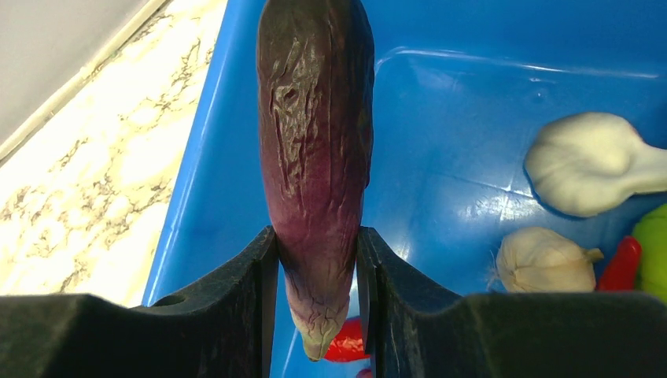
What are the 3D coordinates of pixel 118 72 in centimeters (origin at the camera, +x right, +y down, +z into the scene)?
(-27.6, -15.0, 42.8)

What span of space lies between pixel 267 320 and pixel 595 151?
191 mm

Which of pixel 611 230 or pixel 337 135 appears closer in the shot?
pixel 337 135

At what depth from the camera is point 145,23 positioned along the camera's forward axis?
1.362 ft

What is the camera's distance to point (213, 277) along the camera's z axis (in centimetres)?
8.9

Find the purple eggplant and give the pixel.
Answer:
(315, 142)

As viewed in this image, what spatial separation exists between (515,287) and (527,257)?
0.02 m

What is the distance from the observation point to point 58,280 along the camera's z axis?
43.1 cm

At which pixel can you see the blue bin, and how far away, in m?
(204,181), 0.178 m

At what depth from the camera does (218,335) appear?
0.205 feet

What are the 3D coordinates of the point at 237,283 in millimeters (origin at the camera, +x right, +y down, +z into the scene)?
(-24, 23, 84)

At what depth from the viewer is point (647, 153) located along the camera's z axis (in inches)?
6.74

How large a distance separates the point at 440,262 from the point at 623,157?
11.8 cm

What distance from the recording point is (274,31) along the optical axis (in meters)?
0.10

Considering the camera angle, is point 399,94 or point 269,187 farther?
point 399,94

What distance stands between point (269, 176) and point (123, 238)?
1.161 ft

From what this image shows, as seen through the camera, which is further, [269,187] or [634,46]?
[634,46]

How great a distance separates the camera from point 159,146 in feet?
1.24

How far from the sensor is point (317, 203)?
0.12 m
